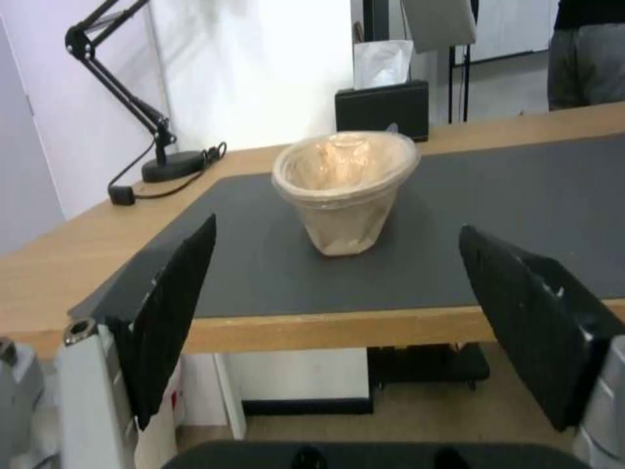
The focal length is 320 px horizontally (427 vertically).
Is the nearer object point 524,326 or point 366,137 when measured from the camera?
point 524,326

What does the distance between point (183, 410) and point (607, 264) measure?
1.387 meters

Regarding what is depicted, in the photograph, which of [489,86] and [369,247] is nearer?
[369,247]

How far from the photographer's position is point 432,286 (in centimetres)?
27.0

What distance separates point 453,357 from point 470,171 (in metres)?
1.004

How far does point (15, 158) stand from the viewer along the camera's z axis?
854mm

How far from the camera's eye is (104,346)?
0.070 m

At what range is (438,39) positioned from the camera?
1.826 meters

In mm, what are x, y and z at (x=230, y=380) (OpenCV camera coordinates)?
(-319, 417, 1244)

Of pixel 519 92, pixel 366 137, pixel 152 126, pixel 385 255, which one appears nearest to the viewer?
pixel 385 255

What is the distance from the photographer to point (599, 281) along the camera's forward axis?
24.7 centimetres

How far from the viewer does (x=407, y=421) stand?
3.960 ft

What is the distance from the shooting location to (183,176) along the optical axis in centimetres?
69.3

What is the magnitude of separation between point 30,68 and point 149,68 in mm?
359

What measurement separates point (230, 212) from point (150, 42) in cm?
57.2

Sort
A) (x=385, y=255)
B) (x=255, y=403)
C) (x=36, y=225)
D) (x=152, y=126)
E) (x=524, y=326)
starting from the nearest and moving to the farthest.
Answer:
(x=524, y=326), (x=385, y=255), (x=152, y=126), (x=36, y=225), (x=255, y=403)

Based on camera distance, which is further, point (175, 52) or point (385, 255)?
point (175, 52)

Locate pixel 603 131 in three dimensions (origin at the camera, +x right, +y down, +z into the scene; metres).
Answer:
(0.539, -0.148, 0.583)

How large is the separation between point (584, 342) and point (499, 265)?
3.1 cm

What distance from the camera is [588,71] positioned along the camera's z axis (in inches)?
38.05

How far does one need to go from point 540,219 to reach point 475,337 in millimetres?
167

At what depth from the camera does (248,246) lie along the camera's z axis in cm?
37.6

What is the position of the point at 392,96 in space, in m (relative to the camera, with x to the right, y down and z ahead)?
(0.166, -0.221, 0.661)
